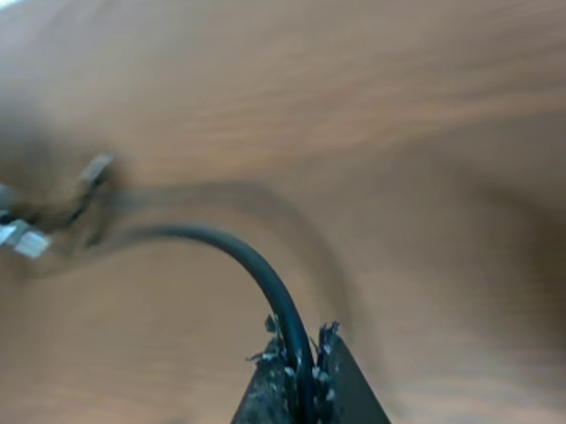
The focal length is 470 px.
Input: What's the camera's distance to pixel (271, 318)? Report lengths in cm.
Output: Roughly 29.4 cm.
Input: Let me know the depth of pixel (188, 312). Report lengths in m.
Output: 0.323 m, roughly.
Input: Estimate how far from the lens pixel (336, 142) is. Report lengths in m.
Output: Depth: 0.326 m.
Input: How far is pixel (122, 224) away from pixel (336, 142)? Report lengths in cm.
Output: About 18.7 cm, straight-line.
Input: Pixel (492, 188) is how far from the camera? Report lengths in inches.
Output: It's 10.6 in away.
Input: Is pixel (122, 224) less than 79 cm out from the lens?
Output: yes
